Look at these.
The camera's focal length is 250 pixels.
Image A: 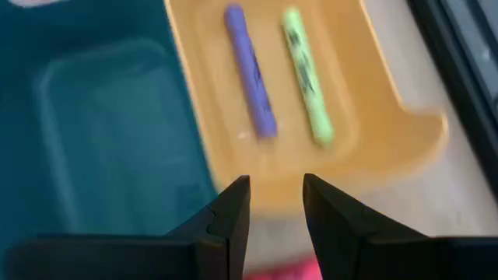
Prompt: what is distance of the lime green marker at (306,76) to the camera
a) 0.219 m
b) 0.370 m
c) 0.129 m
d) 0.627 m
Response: a) 0.219 m

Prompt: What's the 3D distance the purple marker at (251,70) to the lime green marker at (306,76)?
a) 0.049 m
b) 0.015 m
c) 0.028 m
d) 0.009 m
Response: a) 0.049 m

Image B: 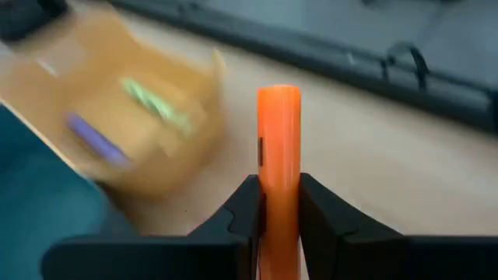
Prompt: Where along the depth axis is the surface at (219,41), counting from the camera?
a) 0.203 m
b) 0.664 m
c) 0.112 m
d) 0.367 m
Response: d) 0.367 m

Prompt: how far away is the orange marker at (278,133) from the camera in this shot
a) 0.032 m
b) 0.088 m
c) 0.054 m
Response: b) 0.088 m

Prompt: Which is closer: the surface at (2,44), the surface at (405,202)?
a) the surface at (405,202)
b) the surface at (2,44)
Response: a) the surface at (405,202)

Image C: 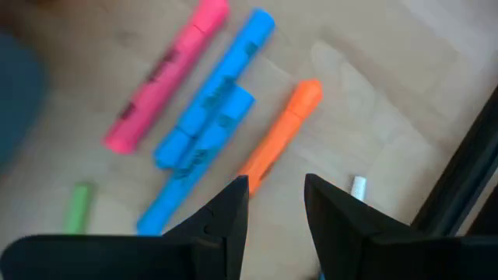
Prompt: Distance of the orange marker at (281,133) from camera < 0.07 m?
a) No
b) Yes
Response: a) No

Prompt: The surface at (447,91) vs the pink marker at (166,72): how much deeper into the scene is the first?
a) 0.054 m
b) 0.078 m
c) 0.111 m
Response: a) 0.054 m

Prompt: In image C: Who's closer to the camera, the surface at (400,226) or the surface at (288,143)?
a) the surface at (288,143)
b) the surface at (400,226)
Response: b) the surface at (400,226)

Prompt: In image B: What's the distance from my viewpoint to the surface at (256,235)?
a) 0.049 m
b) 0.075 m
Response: b) 0.075 m

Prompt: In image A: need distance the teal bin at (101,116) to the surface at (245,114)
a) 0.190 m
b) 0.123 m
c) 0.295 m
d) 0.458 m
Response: b) 0.123 m

